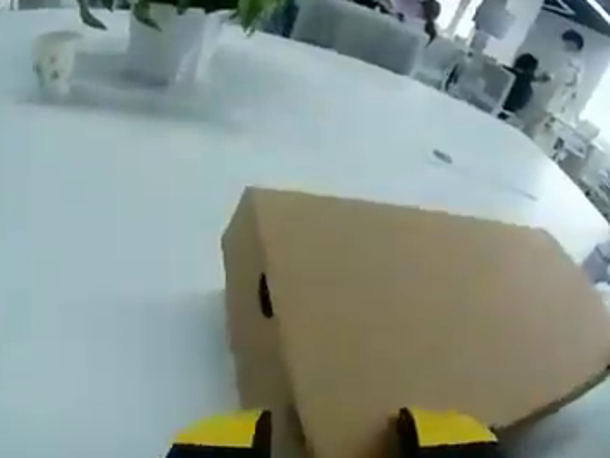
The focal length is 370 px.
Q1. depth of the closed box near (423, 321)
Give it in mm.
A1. ~153 mm

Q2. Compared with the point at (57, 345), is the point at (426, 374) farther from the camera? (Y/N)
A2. N

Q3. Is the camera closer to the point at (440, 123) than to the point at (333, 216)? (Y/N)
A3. N

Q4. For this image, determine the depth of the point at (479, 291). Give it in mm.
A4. ~179 mm

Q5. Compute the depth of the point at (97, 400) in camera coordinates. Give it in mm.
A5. ~165 mm

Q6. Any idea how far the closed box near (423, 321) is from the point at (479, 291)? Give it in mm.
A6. ~50 mm

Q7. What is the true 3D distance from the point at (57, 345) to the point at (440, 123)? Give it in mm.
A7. ~825 mm

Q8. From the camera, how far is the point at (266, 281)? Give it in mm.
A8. ~149 mm

